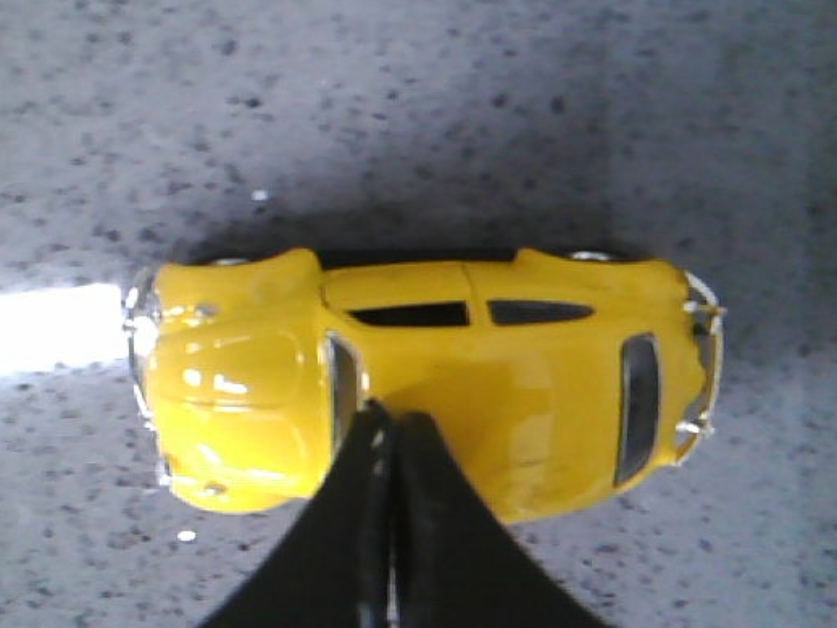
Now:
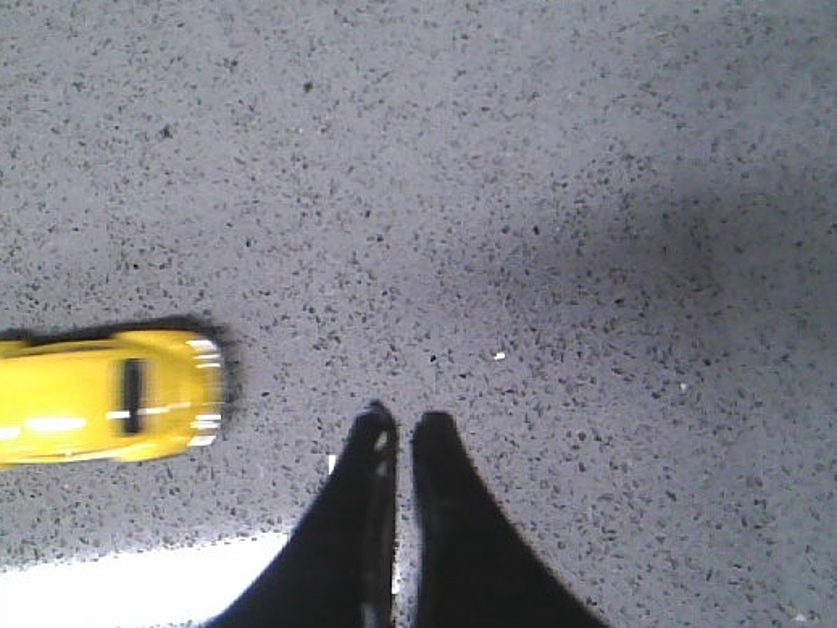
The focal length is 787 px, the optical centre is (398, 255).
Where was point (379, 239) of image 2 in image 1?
[249, 105]
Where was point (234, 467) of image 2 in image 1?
out of view
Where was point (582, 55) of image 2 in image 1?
out of view
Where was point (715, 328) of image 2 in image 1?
[825, 297]
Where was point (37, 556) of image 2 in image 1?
out of view
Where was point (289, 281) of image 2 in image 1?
[64, 178]
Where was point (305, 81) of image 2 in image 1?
out of view
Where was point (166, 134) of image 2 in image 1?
out of view
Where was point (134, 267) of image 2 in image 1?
out of view
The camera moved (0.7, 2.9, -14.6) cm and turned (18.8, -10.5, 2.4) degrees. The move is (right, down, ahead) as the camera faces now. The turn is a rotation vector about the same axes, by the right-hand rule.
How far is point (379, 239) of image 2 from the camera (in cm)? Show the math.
Same point in image 1: (249, 105)
Lens distortion: small
Without the rotation = (249, 105) rotated by (-18.8, 10.5, -2.4) degrees = (396, 370)
Parallax in y = 370 - 239 = 131 px
Pixels from centre = 370 - 255 = 115 px
Depth = (focal length × move down - pixels from centre × move ahead) / parallax = (787 × 2.9 - 115 × (-14.6)) / 131 = (2282.3 - (-1679)) / 131 = 3961.3 / 131 = 30.2 cm
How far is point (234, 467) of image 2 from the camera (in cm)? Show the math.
Same point in image 1: out of view, so can't triangulate
Depth by eye ≈ 29.8 cm
